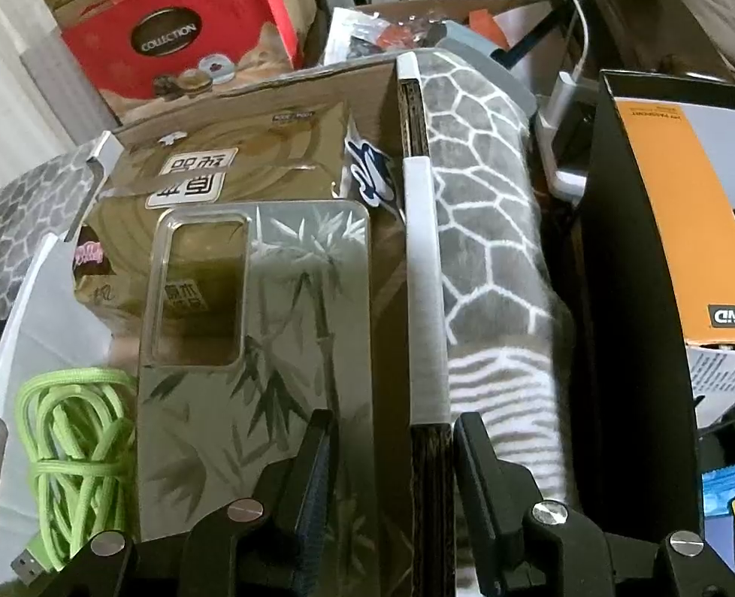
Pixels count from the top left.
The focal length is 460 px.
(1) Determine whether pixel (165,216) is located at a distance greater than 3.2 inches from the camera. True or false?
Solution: true
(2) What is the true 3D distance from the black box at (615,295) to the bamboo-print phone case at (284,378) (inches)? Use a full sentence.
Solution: Measured point to point, the black box at (615,295) and the bamboo-print phone case at (284,378) are 5.8 inches apart.
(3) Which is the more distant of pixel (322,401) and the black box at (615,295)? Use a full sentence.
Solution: For pixel (322,401) versus the black box at (615,295), the deeper object is the black box at (615,295).
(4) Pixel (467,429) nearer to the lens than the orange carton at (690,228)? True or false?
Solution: true
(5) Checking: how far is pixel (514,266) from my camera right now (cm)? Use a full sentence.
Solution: Pixel (514,266) appears at a camera distance of 19.4 centimetres.
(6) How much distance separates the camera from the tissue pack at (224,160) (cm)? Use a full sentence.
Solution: The tissue pack at (224,160) sits 17.7 centimetres from the camera.
